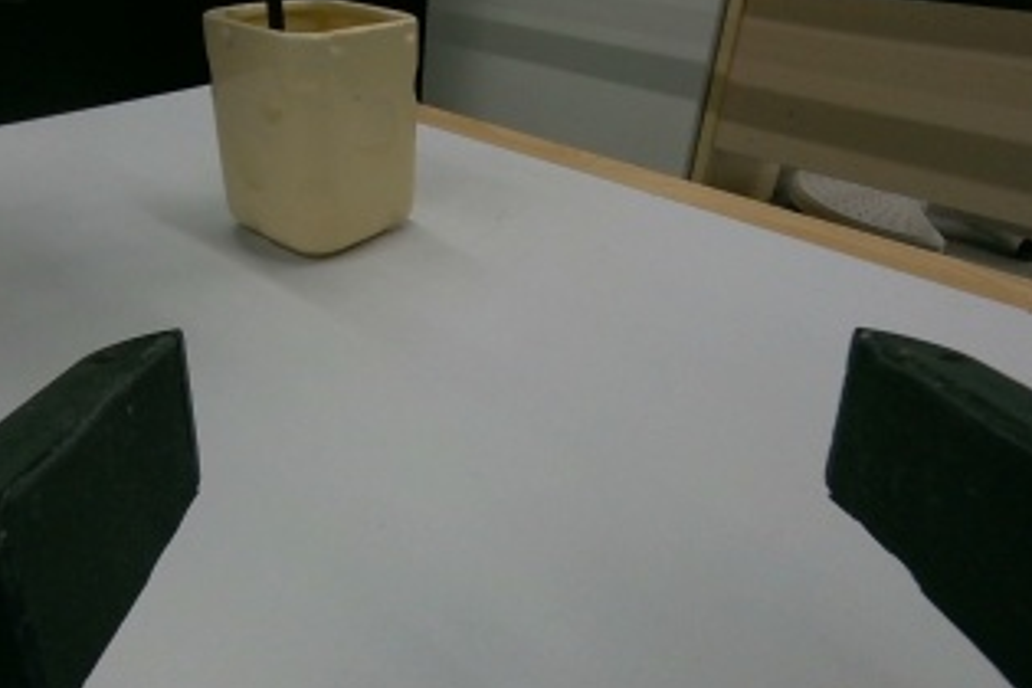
Prompt: need width of the cup at (312, 126)
Spell it out.
Response: ten centimetres

